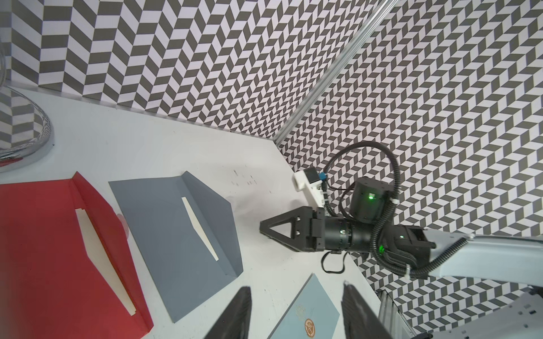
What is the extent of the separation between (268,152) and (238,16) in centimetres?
41.0

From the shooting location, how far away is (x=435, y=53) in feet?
1.88

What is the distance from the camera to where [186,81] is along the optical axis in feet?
1.46

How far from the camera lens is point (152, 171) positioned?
365mm

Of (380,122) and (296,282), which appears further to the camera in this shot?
(380,122)

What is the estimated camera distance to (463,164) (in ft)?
1.84

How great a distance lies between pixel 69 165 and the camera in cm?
28.1

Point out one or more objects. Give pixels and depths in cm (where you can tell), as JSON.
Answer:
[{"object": "grey envelope", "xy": [176, 235], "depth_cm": 32.1}, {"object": "sealed light blue envelope", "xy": [308, 311], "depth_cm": 40.9}, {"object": "red envelope", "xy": [43, 249]}]

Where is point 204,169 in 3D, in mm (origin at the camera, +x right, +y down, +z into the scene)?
(-200, -27, 456)

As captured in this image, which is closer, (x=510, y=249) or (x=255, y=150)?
(x=510, y=249)

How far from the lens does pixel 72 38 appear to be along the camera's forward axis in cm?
29.6

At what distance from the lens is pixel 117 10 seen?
30.2cm

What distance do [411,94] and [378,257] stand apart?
0.55m

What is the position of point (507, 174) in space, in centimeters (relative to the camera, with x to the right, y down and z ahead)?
(60.0, -2.3, 51.8)

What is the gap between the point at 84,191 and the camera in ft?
0.86

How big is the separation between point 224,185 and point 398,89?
62.1 centimetres

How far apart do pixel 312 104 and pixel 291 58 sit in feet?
0.76

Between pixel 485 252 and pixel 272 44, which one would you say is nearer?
pixel 485 252
